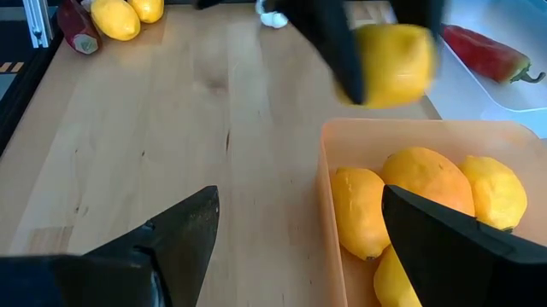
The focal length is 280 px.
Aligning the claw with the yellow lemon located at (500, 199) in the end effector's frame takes 17.4 centimetres to the right and 5.8 centimetres down.
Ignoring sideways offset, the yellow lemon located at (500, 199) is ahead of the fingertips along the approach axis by 10.1 centimetres.
